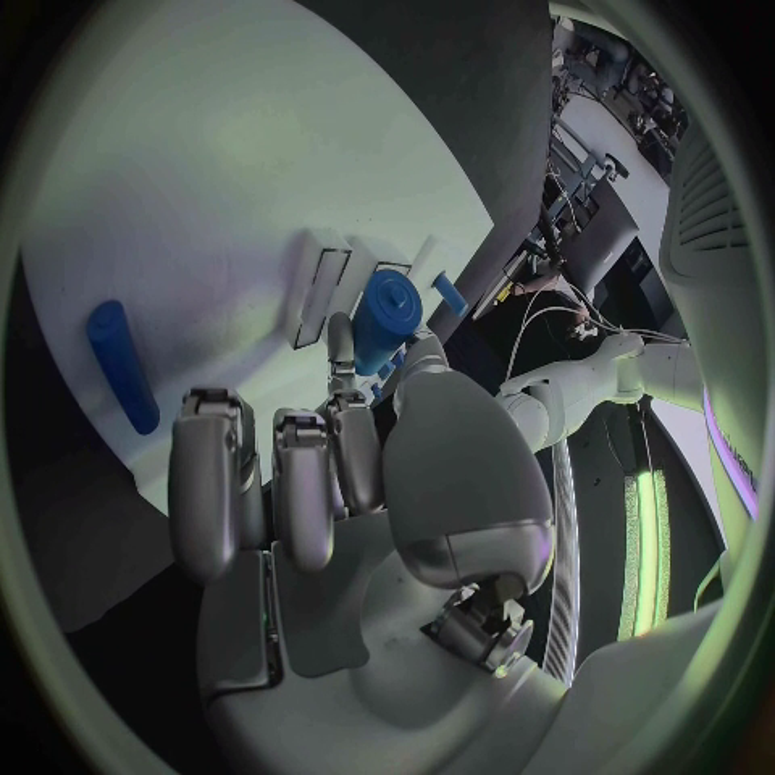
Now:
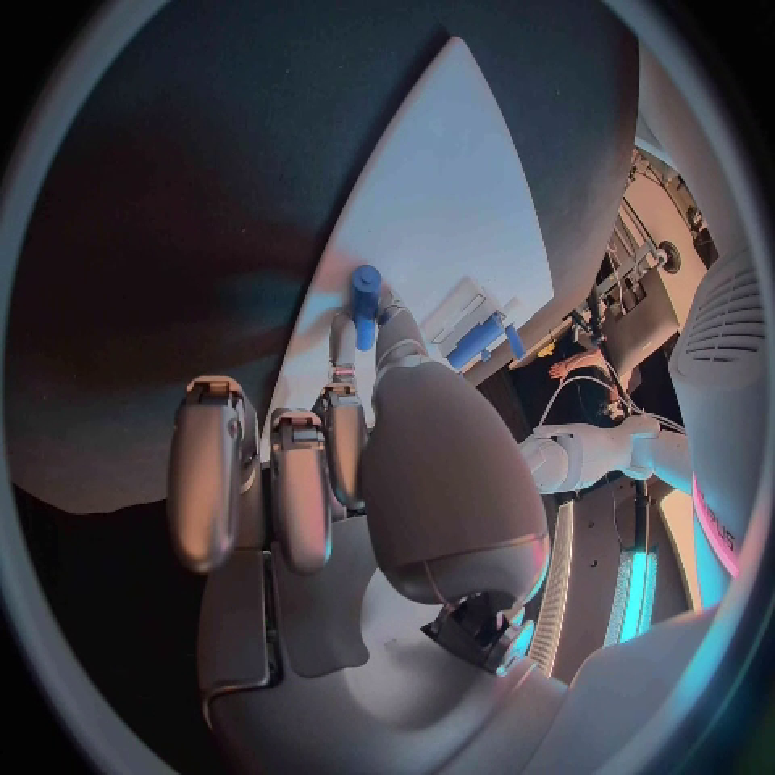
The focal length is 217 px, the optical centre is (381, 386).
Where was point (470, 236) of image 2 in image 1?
[250, 164]
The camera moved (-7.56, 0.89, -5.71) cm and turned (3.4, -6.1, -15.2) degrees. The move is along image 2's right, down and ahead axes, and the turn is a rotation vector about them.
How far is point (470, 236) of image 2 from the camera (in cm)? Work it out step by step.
In image 1: (250, 164)
Lens distortion: too large to triangulate
Depth: about 11.4 cm
